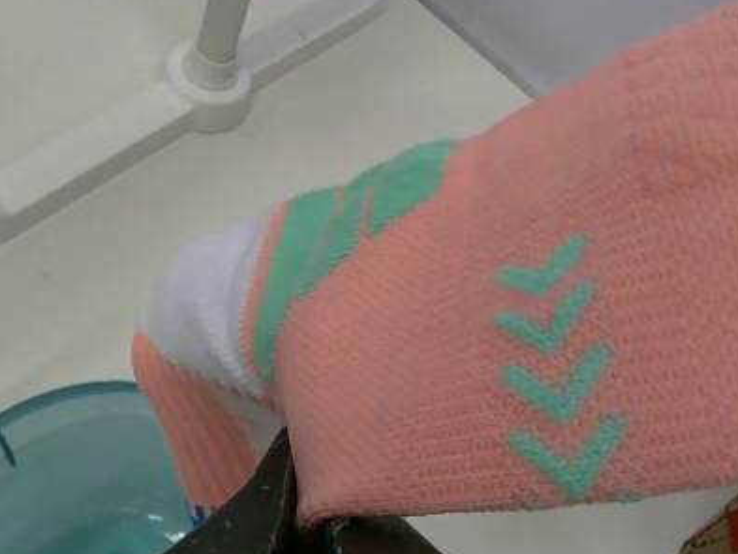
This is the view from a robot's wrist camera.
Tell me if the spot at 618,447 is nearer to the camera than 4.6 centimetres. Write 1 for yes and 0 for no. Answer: 0
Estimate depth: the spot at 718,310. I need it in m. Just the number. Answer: 0.074
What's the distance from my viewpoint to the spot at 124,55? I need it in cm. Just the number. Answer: 49.7
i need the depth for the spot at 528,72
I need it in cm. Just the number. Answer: 64.8
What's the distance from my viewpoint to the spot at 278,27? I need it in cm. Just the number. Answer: 53.8
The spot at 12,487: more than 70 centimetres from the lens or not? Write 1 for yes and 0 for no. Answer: 0
